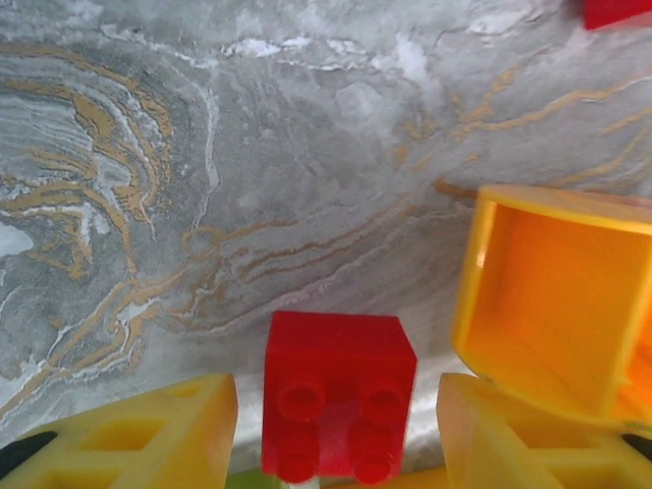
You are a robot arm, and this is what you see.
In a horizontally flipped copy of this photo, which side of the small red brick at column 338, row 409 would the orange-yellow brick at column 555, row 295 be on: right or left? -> left
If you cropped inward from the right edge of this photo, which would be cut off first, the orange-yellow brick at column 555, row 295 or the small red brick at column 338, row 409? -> the orange-yellow brick
